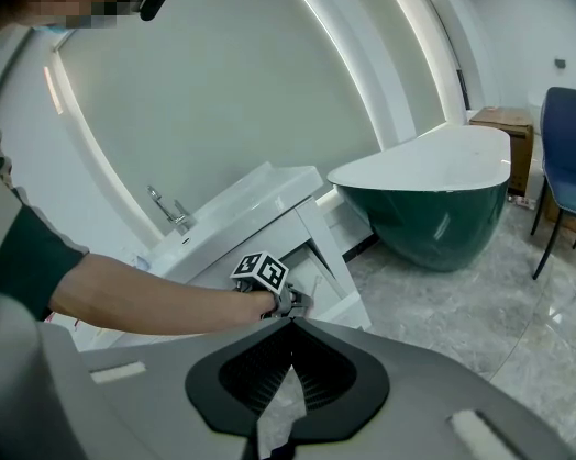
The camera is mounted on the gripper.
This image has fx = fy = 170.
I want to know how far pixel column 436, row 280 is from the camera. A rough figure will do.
26 in
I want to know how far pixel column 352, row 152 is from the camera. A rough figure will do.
40 in
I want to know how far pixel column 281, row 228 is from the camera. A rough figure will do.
15 in
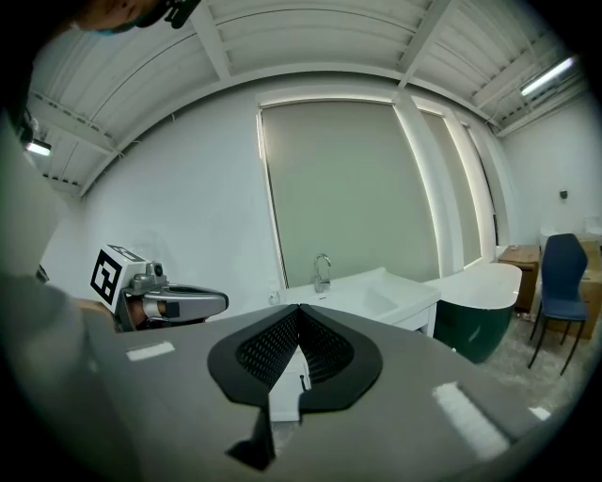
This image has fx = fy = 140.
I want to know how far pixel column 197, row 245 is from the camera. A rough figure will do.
37 in
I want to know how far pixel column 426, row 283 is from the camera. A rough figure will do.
35 in
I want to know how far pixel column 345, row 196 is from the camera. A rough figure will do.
45 in
